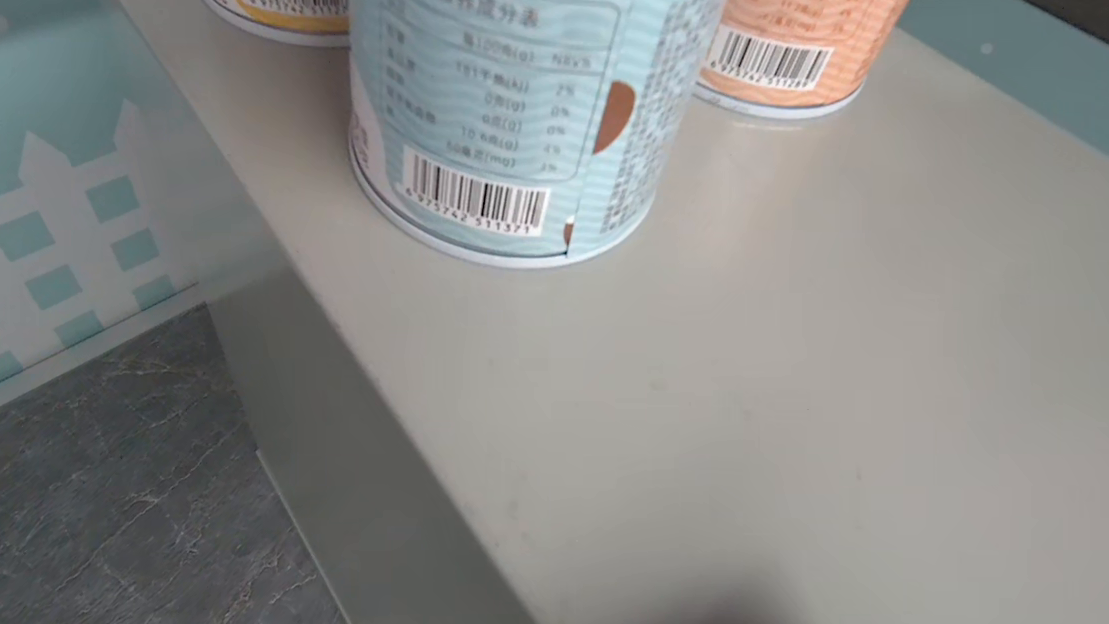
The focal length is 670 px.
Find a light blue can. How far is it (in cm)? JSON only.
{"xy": [535, 29], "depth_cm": 10.6}
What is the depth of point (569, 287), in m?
0.140
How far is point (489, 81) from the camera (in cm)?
11.4
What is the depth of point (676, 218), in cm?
15.7
